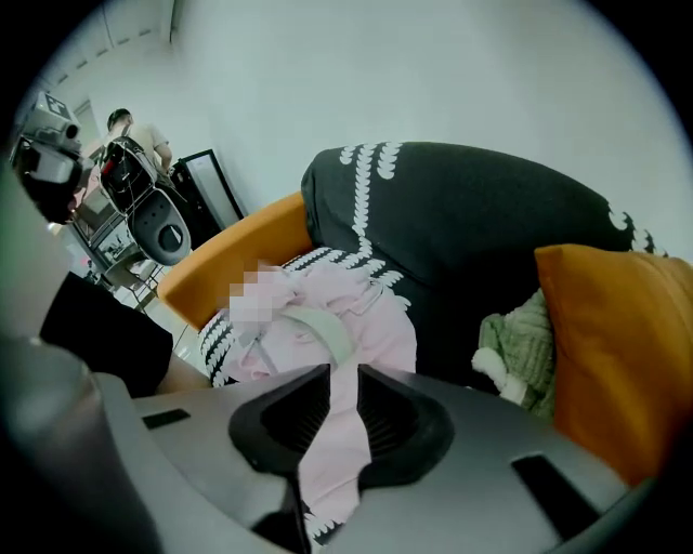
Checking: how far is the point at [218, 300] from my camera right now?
About 41.9 cm.
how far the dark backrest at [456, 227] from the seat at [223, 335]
About 51.9 cm.
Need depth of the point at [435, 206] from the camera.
About 28.7 cm.
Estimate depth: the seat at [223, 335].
About 28.6 cm.
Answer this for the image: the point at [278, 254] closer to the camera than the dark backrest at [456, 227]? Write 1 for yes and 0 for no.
0
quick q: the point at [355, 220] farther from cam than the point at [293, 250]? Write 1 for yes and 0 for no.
0
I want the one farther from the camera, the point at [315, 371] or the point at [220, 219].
The point at [220, 219].
